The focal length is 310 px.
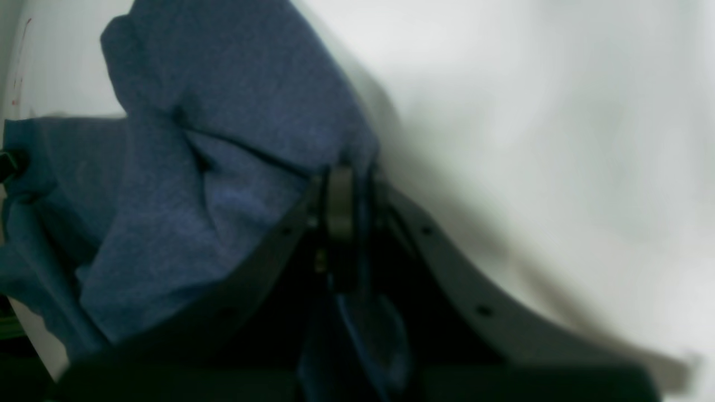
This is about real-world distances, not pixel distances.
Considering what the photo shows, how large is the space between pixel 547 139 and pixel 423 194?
0.161 feet

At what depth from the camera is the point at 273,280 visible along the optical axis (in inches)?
2.59

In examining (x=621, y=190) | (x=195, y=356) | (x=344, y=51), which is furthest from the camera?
(x=344, y=51)

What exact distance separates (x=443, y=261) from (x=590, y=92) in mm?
82

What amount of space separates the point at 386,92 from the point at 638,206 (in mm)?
100

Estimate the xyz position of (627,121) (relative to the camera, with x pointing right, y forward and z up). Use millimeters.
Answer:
(86, 97, 26)

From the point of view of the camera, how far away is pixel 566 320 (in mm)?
107

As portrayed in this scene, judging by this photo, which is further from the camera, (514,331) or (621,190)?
(621,190)

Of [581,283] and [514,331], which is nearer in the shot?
[514,331]

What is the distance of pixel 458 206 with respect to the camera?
0.124m

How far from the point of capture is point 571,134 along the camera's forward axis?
104mm

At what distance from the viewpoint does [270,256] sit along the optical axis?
0.074 meters

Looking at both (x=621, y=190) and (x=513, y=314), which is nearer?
(x=513, y=314)

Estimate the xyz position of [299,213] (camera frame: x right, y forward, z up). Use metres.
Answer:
(-0.018, 0.092, -0.003)

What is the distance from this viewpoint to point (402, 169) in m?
0.134

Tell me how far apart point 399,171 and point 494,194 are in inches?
1.56

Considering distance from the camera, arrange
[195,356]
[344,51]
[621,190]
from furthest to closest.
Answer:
[344,51] → [621,190] → [195,356]

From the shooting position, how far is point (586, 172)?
0.337 feet

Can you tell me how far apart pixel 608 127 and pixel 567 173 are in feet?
0.060

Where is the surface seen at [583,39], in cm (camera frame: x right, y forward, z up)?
(7.5, 10.1, 5.4)

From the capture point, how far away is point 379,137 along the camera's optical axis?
13.2 cm

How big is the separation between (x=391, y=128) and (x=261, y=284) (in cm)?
9.2

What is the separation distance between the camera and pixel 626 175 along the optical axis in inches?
3.83
